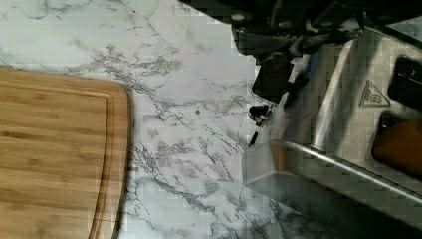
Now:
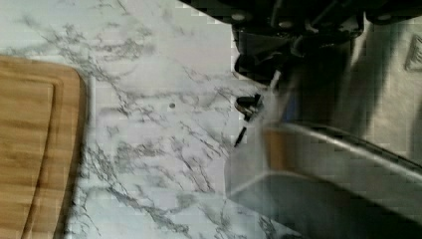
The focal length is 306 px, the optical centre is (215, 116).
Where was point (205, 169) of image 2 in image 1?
[226, 163]
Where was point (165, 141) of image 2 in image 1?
[194, 141]
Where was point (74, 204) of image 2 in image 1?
[128, 191]
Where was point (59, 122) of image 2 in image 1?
[113, 129]
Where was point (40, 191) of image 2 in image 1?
[104, 182]
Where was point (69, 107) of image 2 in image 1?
[120, 116]
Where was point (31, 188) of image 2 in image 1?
[97, 180]
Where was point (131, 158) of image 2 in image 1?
[169, 155]
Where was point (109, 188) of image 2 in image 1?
[154, 179]
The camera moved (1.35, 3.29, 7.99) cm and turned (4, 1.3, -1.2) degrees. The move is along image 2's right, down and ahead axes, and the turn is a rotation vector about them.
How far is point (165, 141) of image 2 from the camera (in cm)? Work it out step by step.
Same point in image 1: (194, 141)
Lens distortion: small
With the camera's turn undone = (194, 141) rotated by (-4, -1.3, 1.2) degrees = (186, 162)
Disparity in x = 186 - 165 = 21 px
Pixels from centre = 186 - 215 = -29 px
Depth = (focal length * move right - pixels from centre * move ahead) / disparity = (306 * 1.35 - (-29) * 7.99) / 21 = (413.1 - (-231.71)) / 21 = 644.81 / 21 = 30.7 cm
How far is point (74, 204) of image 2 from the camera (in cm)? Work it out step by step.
Same point in image 1: (128, 191)
Lens distortion: small
With the camera's turn undone = (128, 191) rotated by (-4, -1.3, 1.2) degrees = (117, 213)
Disparity in x = 117 - 74 = 43 px
Pixels from centre = 117 - 215 = -98 px
Depth = (focal length * move right - pixels from centre * move ahead) / disparity = (306 * 1.35 - (-98) * 7.99) / 43 = (413.1 - (-783.02)) / 43 = 1196.12 / 43 = 27.8 cm
